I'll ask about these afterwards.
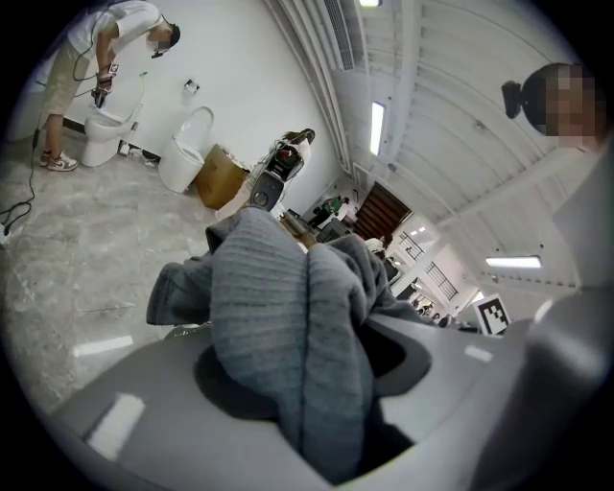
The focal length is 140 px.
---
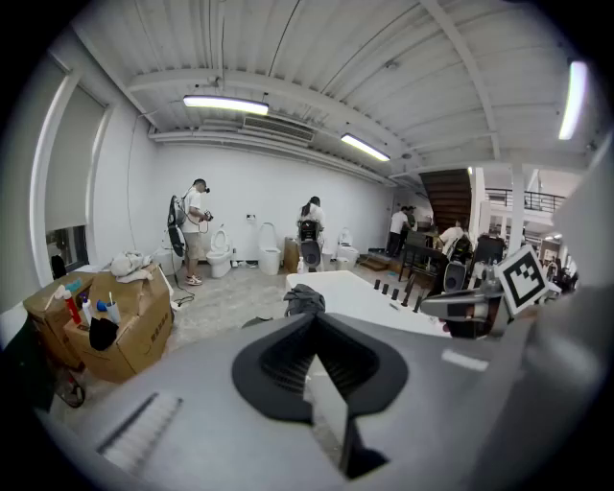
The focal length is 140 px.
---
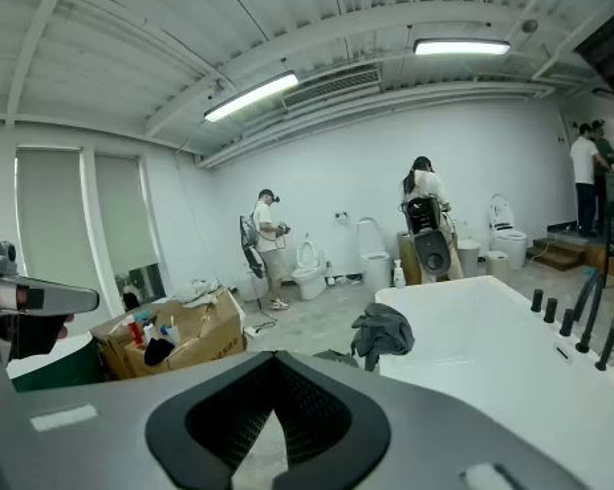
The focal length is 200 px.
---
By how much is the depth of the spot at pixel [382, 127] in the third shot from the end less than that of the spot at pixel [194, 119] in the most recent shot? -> 0.61 m
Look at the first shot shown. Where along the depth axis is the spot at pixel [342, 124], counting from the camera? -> roughly 2.35 m
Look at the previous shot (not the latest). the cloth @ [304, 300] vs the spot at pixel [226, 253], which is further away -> the spot at pixel [226, 253]
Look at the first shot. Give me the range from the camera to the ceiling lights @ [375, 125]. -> roughly 1.73 m
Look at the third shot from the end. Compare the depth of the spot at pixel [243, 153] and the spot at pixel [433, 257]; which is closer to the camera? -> the spot at pixel [243, 153]
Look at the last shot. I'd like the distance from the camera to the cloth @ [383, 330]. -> roughly 0.67 m
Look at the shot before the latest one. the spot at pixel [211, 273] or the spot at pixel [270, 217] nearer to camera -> the spot at pixel [211, 273]
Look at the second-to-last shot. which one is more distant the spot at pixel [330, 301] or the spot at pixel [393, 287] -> the spot at pixel [393, 287]
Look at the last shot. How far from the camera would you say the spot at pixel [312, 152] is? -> roughly 3.10 m
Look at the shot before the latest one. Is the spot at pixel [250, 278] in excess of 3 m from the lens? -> no
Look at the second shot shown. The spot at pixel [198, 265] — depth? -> roughly 2.50 m
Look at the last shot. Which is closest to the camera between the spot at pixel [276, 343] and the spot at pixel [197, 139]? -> the spot at pixel [276, 343]
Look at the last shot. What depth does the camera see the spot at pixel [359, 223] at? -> roughly 2.91 m
